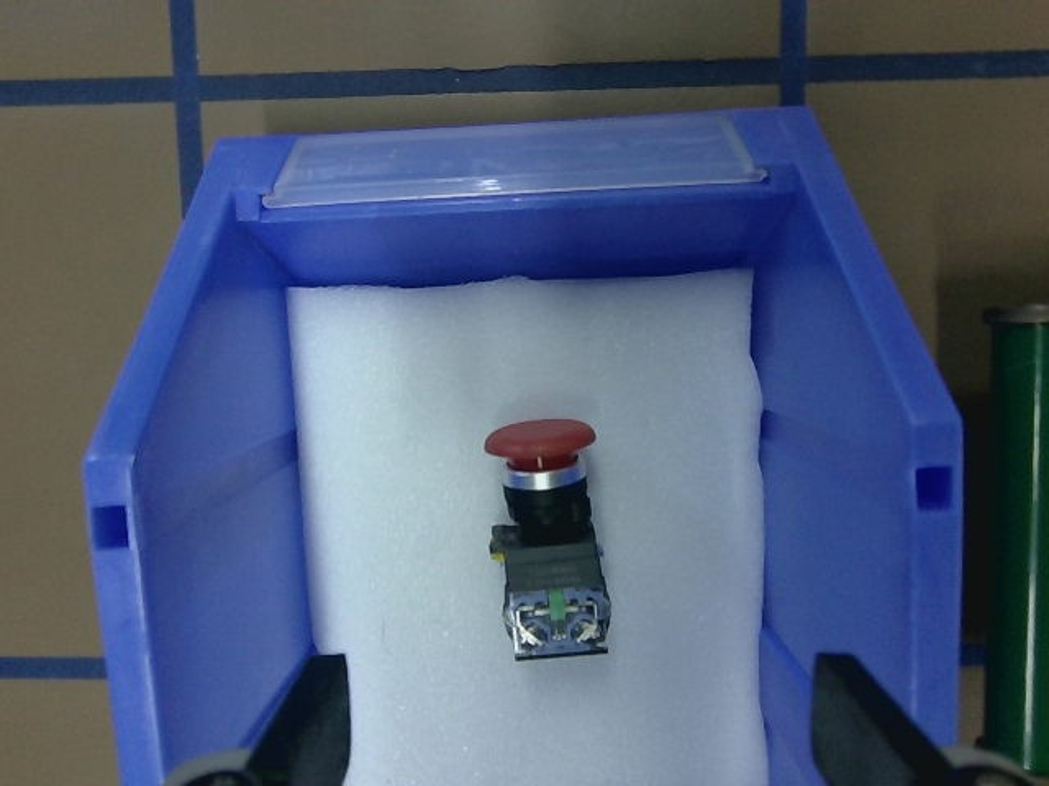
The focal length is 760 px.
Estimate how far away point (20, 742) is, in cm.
32.7
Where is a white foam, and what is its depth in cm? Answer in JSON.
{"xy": [410, 375], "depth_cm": 28.2}
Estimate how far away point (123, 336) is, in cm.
30.9
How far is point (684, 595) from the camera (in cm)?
28.9
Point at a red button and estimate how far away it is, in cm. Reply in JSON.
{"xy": [533, 446], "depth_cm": 24.7}
